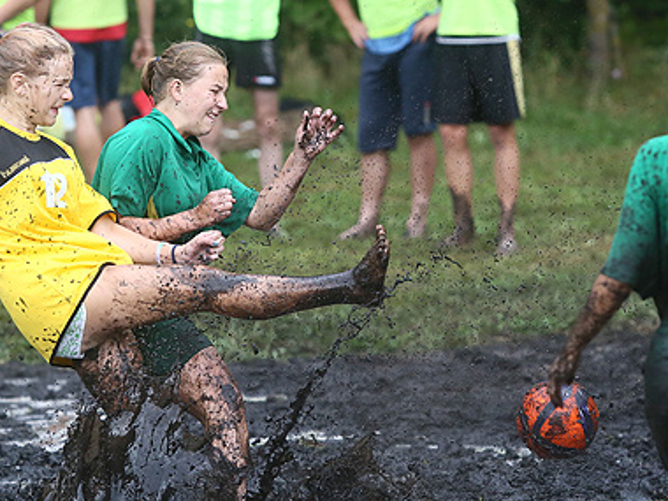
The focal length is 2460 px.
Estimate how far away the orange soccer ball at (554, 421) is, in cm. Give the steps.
Endpoints: (515, 420), (598, 420)
True size ~ 31.5 cm
Size in pixels = 598 - 515 = 83 px
Depth = focal length * true size / size in pixels = 2460 * 31.5 / 83 = 933.6 cm
